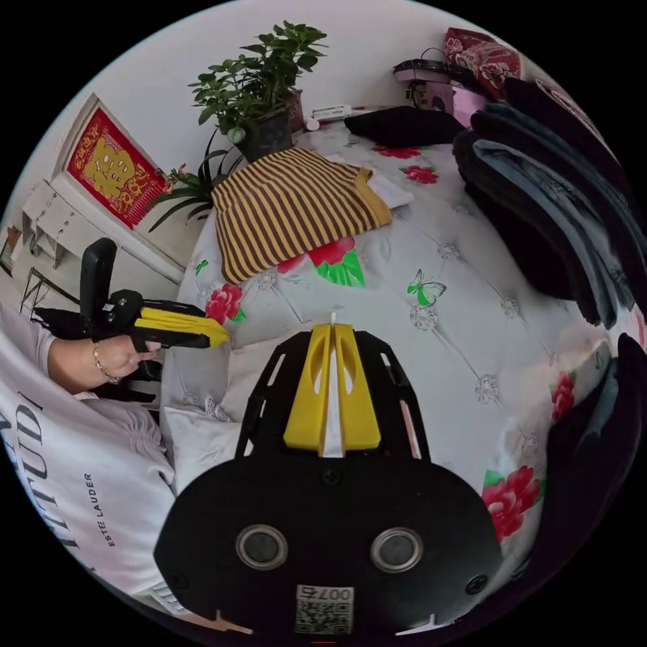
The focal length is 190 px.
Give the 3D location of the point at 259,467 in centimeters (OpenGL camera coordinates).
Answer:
(-1.9, -4.0, -4.6)

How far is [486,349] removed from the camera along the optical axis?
0.518 feet

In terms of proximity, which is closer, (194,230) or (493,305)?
(493,305)

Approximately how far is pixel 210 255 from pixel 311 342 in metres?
0.334

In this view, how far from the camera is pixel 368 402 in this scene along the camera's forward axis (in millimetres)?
70

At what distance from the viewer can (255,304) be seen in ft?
0.807

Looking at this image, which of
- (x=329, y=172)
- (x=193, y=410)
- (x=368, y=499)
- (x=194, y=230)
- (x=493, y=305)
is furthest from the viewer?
(x=194, y=230)

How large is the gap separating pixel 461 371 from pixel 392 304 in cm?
10.2

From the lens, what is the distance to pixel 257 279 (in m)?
0.258

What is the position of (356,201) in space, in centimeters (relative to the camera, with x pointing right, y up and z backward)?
(4.4, 17.2, -21.8)

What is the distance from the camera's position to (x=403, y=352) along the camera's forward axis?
0.181 meters

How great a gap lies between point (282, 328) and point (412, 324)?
14.8cm

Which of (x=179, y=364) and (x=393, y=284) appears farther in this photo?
(x=179, y=364)

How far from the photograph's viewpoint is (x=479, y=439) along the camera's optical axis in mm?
133

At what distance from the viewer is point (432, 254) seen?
0.668ft

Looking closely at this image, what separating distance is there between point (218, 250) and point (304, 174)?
20.4 centimetres

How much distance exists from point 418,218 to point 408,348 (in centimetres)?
19.0

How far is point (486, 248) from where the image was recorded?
0.187 m

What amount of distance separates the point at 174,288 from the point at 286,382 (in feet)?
6.435

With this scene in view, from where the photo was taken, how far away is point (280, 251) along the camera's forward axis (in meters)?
0.234

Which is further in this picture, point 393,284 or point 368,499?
point 393,284

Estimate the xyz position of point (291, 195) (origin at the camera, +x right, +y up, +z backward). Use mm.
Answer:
(-47, 195, -233)

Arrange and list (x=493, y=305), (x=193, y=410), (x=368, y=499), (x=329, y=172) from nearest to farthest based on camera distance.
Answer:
(x=368, y=499) → (x=493, y=305) → (x=193, y=410) → (x=329, y=172)
